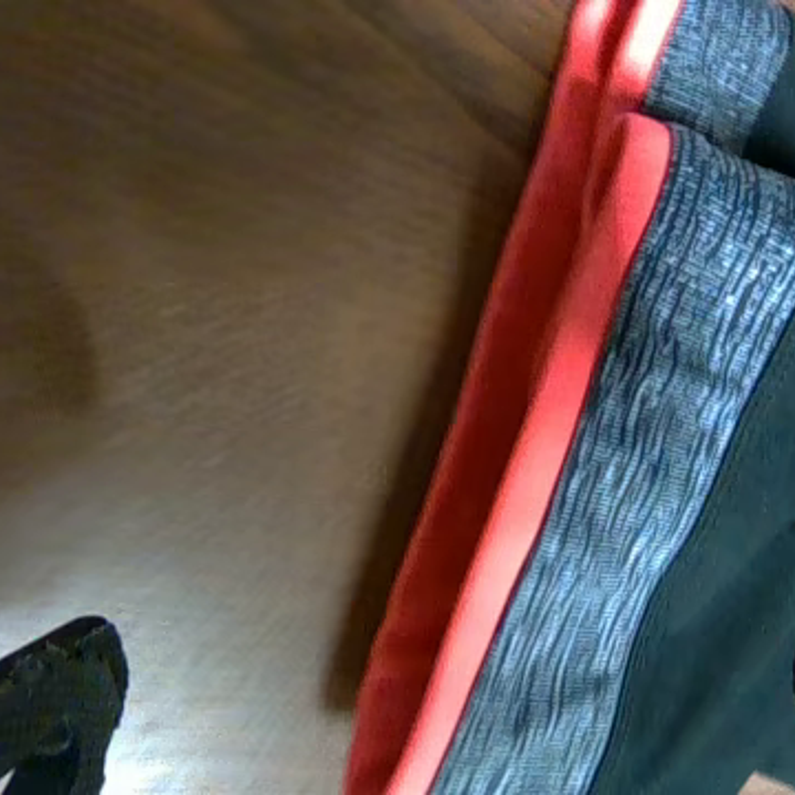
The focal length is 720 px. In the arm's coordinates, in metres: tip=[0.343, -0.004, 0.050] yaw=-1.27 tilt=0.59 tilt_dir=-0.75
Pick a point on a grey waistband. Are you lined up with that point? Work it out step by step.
Grey waistband: at (738, 235)
Spot straight below the gripper: (308, 516)
Gap right in the picture ≈ 0.069 m
Gap up in the picture ≈ 0.057 m
Picture right, in the arm's axes = (cos(yaw), sin(yaw)) = (cos(-1.27), sin(-1.27)) = (0.296, -0.955)
Picture up, in the arm's axes = (-sin(yaw), cos(yaw)) = (0.955, 0.296)
Move = gap right · picture right + gap up · picture up = 0.069 · (0.296, -0.955) + 0.057 · (0.955, 0.296) = (0.075, -0.049) m
Goal = tip + move = (0.343, -0.004) + (0.075, -0.049) = (0.418, -0.053) m
Distance to move = √(0.075² + (-0.049)²) = 0.090 m
Lined up (within 0.02 m)? 0.090 ≥ 0.02, so no
